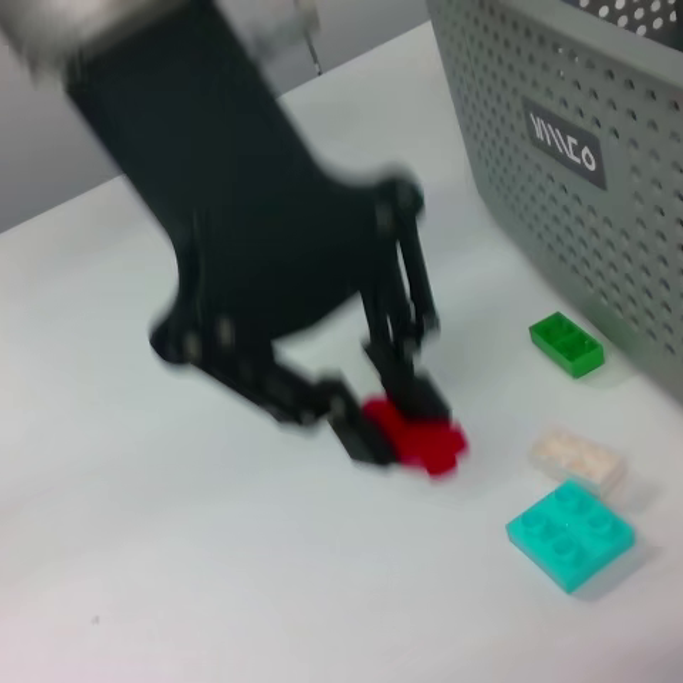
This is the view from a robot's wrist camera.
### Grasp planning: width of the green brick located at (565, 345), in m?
0.018 m

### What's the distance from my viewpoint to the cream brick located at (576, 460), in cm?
33.0 cm

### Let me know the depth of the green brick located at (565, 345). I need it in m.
0.370 m

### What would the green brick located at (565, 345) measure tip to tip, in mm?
33 mm

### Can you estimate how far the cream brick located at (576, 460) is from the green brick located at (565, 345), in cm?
6.0 cm

